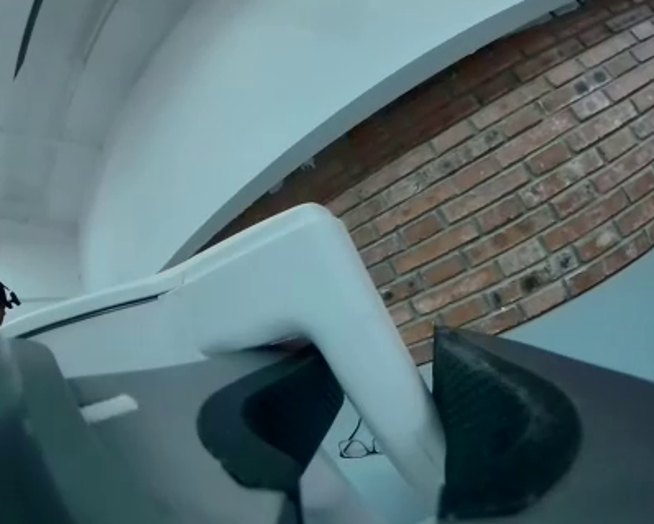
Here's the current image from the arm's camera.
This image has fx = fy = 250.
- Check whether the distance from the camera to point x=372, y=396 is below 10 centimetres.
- yes
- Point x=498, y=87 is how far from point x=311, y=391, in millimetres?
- 727 millimetres
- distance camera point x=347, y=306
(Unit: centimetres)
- 8.1 centimetres
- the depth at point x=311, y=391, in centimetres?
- 8.7 centimetres
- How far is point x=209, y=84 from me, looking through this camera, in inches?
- 34.2 inches
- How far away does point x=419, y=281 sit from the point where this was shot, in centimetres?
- 61.1 centimetres
